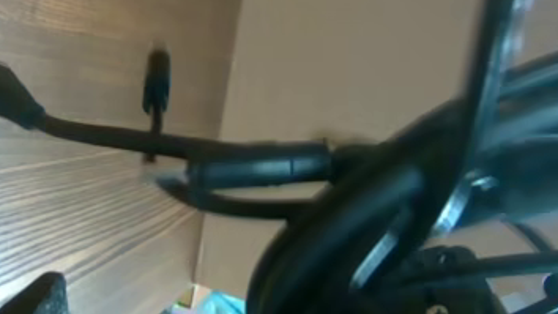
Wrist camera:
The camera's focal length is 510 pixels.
Seen from the camera, of the point at (x=435, y=100) and the point at (x=44, y=194) the further one is the point at (x=435, y=100).
